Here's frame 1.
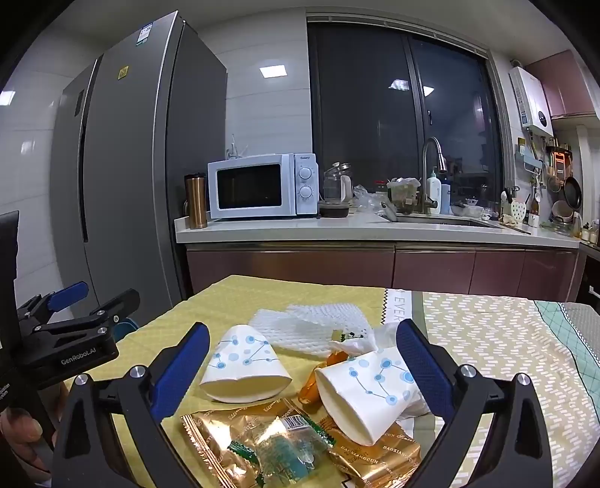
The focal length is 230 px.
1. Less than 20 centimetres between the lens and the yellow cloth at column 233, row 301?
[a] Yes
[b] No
b
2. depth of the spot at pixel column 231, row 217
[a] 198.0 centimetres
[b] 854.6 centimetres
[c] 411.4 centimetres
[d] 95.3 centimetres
d
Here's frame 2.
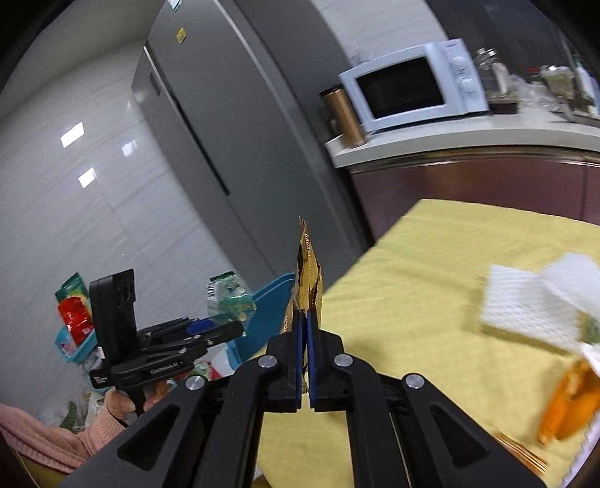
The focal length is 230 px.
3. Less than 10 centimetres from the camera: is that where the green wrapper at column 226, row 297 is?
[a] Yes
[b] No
b
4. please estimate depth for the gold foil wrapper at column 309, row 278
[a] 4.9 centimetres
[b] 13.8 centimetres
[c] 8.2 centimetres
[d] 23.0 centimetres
b
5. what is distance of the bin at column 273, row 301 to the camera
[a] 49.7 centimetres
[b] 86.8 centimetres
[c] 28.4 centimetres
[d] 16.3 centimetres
a
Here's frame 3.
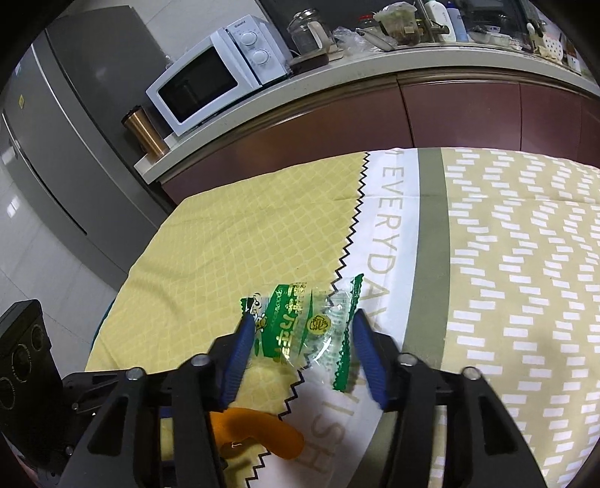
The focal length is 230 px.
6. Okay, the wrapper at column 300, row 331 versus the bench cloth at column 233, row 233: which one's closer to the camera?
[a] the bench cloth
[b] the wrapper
b
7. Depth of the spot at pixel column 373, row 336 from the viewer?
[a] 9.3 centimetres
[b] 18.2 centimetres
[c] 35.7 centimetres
a
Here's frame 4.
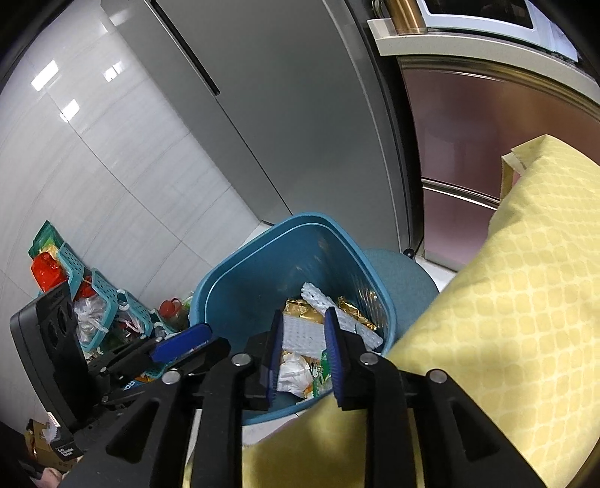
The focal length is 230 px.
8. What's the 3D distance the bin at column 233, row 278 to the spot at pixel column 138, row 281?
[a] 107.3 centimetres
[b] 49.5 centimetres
a
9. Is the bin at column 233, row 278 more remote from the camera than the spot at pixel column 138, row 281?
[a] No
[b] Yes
a
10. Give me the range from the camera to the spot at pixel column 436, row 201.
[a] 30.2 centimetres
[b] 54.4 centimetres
b
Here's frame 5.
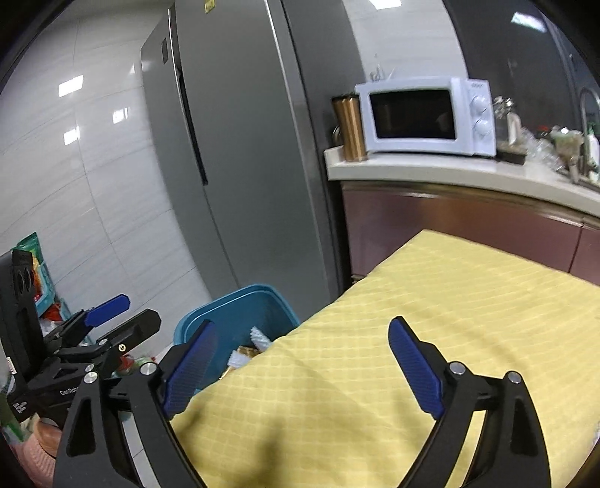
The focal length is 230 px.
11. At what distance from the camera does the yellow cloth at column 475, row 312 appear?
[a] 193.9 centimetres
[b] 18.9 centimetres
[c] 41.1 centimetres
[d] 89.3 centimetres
b
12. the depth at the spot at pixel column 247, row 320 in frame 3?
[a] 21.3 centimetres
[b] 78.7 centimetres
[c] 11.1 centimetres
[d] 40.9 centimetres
c
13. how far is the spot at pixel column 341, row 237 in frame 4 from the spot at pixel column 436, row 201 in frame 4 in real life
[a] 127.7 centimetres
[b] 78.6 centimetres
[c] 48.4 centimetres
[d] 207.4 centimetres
c
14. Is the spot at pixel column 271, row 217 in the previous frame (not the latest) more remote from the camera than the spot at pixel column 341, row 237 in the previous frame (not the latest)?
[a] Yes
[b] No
a
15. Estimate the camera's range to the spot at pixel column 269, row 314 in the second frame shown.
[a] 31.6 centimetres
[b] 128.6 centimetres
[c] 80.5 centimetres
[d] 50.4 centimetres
d
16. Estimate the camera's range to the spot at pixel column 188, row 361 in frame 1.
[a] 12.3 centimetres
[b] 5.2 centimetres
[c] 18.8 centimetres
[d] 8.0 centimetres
d
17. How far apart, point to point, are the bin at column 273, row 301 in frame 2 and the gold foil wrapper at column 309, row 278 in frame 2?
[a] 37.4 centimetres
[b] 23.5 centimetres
a
